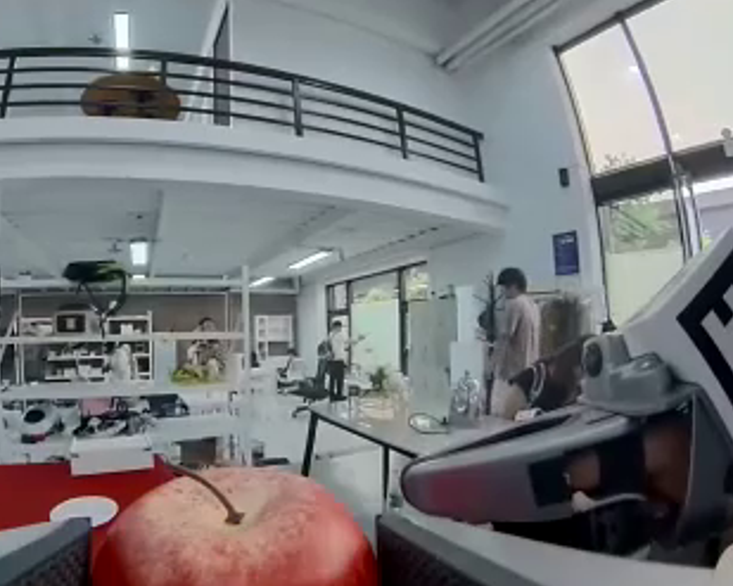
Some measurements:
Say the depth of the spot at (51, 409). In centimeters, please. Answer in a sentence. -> Relative to the camera, the spot at (51, 409) sits at a depth of 199.6cm.
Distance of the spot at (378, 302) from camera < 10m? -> yes
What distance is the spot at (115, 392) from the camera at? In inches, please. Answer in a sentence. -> The spot at (115, 392) sits 82.6in from the camera.
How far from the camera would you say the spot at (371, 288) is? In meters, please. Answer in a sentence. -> The spot at (371, 288) sits 6.719m from the camera.
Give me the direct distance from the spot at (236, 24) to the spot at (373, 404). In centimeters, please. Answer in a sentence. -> The direct distance between the spot at (236, 24) and the spot at (373, 404) works out to 400.8cm.
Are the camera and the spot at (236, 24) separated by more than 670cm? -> no
